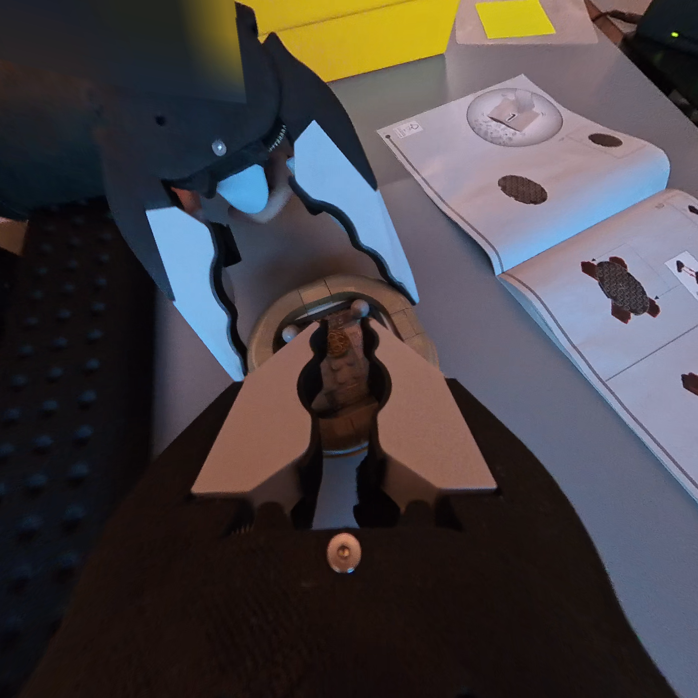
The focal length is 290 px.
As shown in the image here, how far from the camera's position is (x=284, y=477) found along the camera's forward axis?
67mm

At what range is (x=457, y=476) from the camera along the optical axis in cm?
6.6

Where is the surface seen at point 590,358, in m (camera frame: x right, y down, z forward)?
(0.161, 0.007, 0.195)

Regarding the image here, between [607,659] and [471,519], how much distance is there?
0.023 m

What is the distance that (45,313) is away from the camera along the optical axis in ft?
0.667

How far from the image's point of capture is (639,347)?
19.7cm

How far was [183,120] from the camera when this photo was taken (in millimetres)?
120

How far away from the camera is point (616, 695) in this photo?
0.037 m

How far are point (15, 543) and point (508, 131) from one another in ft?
1.532

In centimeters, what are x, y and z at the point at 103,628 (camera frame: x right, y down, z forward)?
(-3.8, 4.3, 4.5)

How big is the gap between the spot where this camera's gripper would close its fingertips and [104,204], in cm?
23.8

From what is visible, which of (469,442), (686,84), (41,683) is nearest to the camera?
(41,683)

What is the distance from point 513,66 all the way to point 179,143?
384 mm

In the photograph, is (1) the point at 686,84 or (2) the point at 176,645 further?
(1) the point at 686,84

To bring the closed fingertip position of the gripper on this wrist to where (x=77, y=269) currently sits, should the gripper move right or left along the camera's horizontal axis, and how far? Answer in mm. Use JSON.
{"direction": "left", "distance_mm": 198}

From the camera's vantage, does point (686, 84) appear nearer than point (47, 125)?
No

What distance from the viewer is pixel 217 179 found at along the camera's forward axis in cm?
14.1

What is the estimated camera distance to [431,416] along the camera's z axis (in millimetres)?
82

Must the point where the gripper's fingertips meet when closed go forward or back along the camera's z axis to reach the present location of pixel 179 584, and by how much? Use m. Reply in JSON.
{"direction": "back", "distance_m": 0.107}

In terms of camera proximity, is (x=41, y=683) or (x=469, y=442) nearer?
(x=41, y=683)

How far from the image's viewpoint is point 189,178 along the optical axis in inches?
5.06

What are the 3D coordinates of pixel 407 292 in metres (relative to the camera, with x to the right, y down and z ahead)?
(0.033, -0.032, 0.165)

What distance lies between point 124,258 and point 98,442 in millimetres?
134

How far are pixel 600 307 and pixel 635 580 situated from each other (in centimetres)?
16.1

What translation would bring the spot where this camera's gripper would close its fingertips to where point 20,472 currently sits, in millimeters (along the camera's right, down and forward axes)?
(-184, 83, 12)

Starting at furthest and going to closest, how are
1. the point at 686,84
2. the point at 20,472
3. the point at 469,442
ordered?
the point at 686,84 > the point at 20,472 > the point at 469,442

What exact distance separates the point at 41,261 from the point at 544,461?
0.375 metres
